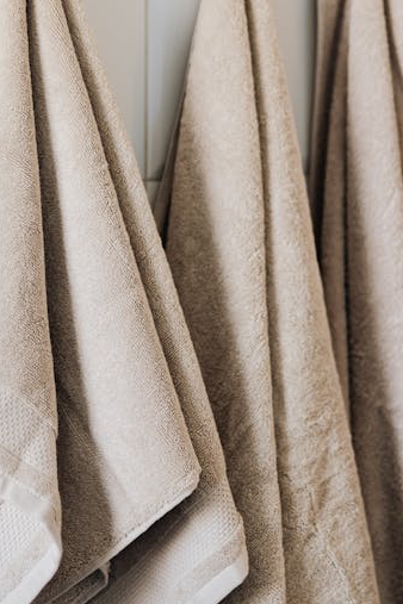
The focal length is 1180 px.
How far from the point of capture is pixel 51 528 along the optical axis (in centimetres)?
81

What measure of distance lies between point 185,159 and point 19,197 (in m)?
0.16

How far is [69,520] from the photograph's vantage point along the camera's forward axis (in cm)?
87

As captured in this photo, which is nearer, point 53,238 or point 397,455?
point 53,238

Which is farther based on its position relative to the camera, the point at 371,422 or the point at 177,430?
the point at 371,422

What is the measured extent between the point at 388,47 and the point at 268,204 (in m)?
0.18

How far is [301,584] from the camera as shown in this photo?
0.93 metres

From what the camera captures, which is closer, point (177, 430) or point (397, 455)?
point (177, 430)

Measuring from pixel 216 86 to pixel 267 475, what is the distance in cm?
30

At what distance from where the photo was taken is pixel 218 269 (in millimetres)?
906

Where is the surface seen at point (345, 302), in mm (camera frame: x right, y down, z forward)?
(121, 0, 1002)

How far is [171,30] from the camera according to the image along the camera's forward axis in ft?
3.16

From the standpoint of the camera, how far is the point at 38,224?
819 millimetres

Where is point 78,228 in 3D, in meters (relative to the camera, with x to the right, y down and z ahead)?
(-0.09, -0.05, 0.83)

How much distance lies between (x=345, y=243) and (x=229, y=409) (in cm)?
19

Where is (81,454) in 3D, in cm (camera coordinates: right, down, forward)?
(-9, 11, 86)

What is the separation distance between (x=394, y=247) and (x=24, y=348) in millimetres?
331

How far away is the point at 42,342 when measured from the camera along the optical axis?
0.82m

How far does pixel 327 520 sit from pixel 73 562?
7.8 inches

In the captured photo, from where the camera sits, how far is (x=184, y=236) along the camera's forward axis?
0.92 m

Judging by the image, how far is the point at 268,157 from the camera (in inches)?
35.8
